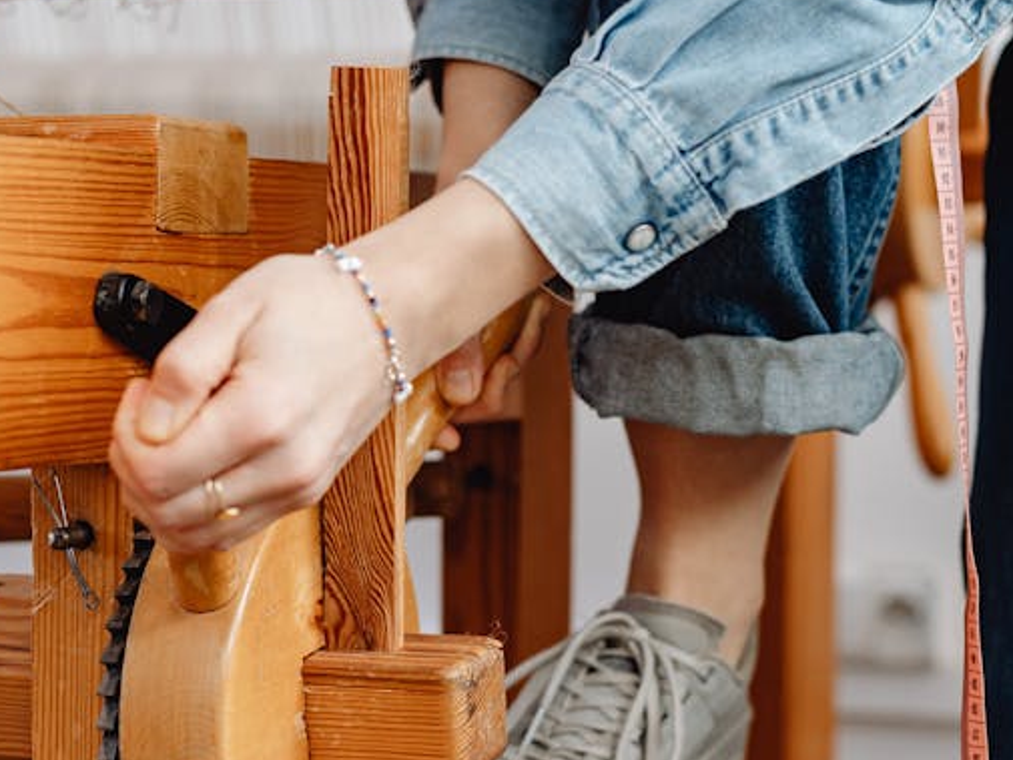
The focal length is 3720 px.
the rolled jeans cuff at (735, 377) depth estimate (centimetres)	205
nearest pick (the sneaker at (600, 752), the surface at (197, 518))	surface at (197, 518)
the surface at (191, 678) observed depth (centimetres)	178
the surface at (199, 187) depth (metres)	1.86
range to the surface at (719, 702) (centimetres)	212
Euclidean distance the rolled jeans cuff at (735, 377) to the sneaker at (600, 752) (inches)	9
